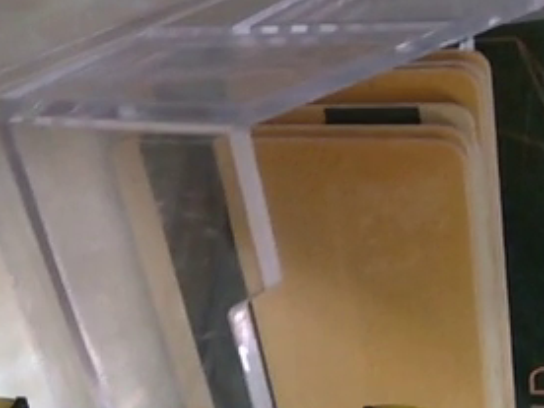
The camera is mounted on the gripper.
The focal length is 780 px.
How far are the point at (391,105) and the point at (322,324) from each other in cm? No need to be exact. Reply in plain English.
Estimated: 4 centimeters.
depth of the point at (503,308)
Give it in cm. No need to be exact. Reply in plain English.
The camera is 11 centimeters from the point at (503,308).
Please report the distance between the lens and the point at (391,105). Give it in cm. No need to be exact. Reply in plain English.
About 10 centimeters from the camera.
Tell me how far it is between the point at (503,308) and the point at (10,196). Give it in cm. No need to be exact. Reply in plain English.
Best guess: 7 centimeters.
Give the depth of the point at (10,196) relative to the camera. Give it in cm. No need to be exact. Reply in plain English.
Maybe 12 centimeters.
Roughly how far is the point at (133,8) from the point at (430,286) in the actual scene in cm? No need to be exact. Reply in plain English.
Roughly 6 centimeters in a straight line.
